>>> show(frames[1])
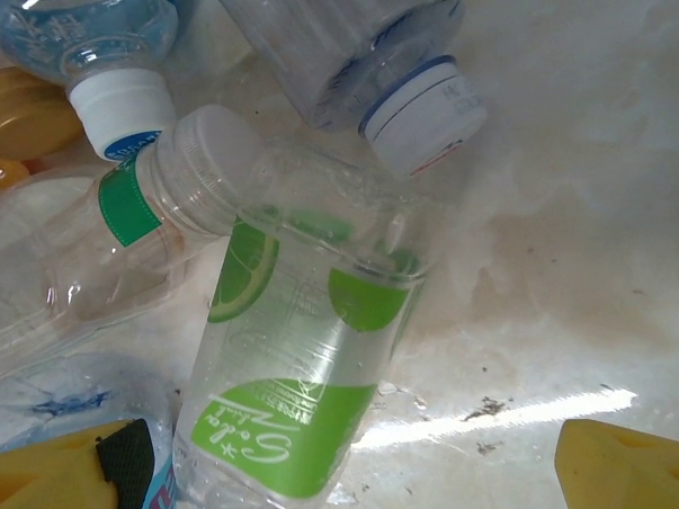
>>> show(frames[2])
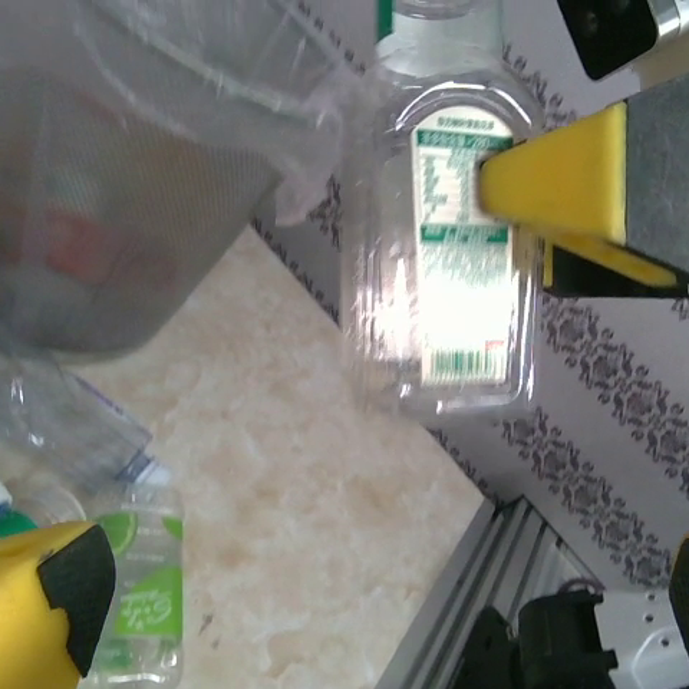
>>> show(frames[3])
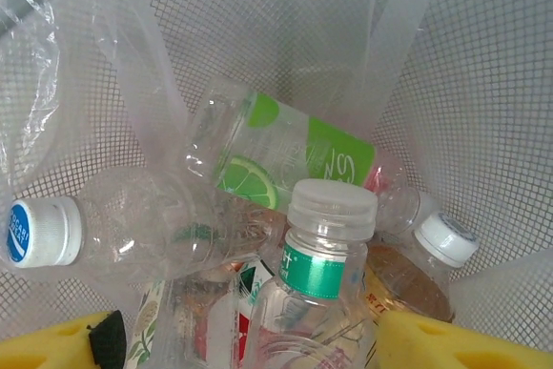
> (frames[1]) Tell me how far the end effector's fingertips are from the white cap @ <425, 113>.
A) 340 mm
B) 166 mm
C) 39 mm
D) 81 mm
D)
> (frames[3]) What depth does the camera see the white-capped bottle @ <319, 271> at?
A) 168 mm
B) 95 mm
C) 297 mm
A)
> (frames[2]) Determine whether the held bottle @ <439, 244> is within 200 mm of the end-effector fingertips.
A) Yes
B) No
A)
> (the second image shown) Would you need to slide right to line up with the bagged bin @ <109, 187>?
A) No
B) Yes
A)
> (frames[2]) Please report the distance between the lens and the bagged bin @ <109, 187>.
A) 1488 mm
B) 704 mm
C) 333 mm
C)
